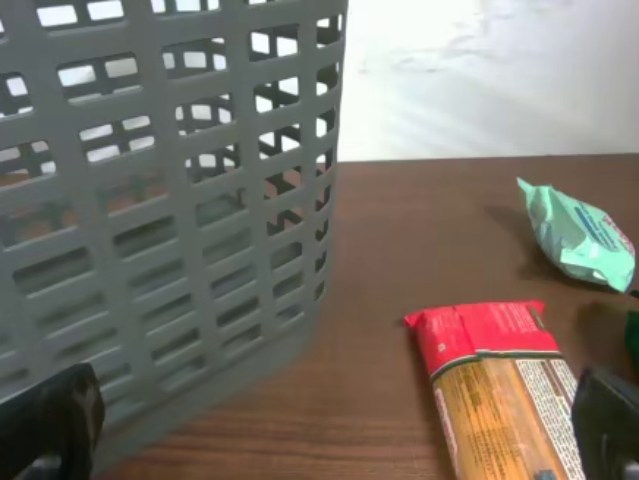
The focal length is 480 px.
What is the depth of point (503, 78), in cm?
57.2
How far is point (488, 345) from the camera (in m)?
0.284
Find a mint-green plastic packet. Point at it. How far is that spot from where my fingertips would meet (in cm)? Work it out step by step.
Where the fingertips would meet: at (337, 389), depth ≈ 9.5 cm
Mint-green plastic packet: at (585, 244), depth ≈ 36.0 cm
Ahead = object depth − fingertip depth = 36.0 − 9.5 = 26.5 cm
Right of the fingertips ≈ 18.8 cm
Down from the fingertips ≈ -1.2 cm
Total distance = √(ahead² + right² + down²) = √(26.5² + 18.8² + (-1.2)²) = 32.5 cm
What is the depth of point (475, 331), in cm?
29.7
